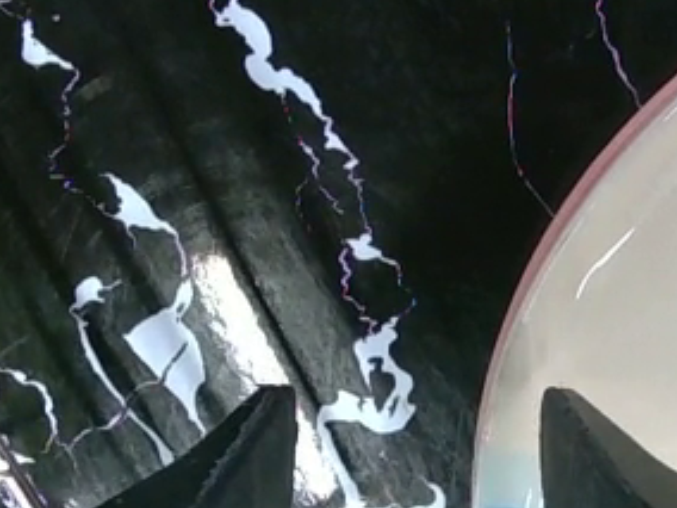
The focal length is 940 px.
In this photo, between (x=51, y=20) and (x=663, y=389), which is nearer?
(x=663, y=389)

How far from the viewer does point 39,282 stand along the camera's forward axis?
193 mm

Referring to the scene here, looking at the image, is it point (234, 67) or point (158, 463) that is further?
point (158, 463)

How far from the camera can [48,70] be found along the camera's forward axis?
7.19 inches

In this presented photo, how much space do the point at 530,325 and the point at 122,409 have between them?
0.09m

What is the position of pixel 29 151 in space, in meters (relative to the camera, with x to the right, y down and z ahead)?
(-0.059, -0.020, 0.187)

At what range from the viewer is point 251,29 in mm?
173

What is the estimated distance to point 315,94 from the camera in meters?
0.17

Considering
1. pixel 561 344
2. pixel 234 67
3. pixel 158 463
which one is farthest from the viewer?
pixel 158 463

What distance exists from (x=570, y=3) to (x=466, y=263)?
5.0 centimetres

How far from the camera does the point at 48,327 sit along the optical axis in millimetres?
194

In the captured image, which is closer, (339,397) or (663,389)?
(663,389)

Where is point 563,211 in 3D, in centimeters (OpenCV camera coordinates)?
(3.7, -0.7, 15.1)

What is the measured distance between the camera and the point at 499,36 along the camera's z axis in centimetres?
16.4

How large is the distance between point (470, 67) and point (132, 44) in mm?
63

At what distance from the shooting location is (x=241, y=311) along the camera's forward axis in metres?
0.18

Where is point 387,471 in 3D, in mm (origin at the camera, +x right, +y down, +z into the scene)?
(10, 44, 186)

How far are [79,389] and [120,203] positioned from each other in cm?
4.1

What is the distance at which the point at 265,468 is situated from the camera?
12.2cm

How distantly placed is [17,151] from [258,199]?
48mm

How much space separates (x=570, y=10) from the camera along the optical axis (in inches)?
6.32

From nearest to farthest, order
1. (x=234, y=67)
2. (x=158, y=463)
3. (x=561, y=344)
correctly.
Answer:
(x=561, y=344)
(x=234, y=67)
(x=158, y=463)

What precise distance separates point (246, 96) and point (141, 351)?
0.183 feet
